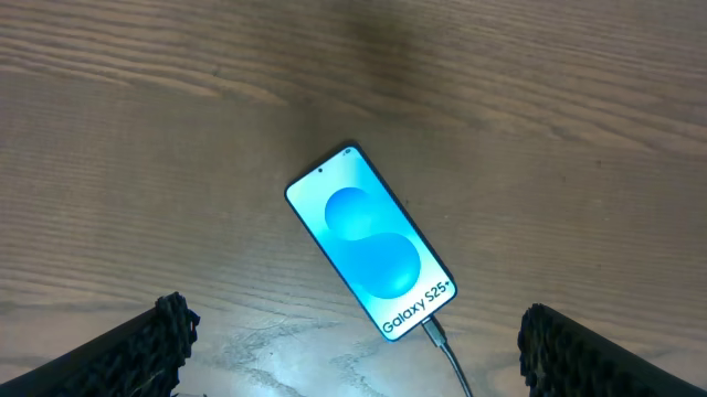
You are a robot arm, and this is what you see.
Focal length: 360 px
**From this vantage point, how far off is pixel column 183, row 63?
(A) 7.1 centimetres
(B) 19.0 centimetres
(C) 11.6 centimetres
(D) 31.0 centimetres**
(D)

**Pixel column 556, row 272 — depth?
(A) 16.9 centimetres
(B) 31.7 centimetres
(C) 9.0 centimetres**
(B)

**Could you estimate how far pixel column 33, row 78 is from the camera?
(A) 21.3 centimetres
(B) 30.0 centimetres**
(B)

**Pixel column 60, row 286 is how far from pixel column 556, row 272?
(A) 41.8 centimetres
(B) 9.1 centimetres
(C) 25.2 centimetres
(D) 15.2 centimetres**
(A)

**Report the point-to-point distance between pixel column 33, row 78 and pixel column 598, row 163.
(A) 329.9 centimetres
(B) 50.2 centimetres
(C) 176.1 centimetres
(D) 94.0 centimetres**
(B)

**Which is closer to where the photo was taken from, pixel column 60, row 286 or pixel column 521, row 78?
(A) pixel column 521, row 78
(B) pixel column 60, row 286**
(B)

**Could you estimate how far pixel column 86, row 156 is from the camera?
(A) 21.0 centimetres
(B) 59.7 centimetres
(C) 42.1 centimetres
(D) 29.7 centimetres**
(D)

